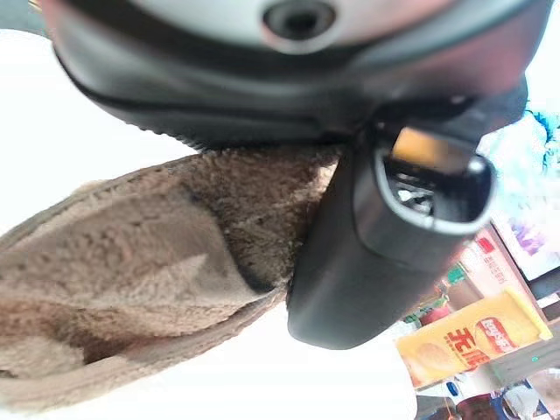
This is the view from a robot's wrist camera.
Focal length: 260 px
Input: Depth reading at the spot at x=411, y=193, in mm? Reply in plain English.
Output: Close to 63 millimeters.
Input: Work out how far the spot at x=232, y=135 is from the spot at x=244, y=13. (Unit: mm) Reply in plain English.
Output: Best guess: 30 millimeters.
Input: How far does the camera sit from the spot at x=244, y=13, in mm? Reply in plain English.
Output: The depth is 47 millimeters.
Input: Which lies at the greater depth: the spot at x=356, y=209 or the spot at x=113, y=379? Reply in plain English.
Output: The spot at x=113, y=379, by depth.
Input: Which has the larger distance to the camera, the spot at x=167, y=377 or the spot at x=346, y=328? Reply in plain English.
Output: Probably the spot at x=167, y=377.
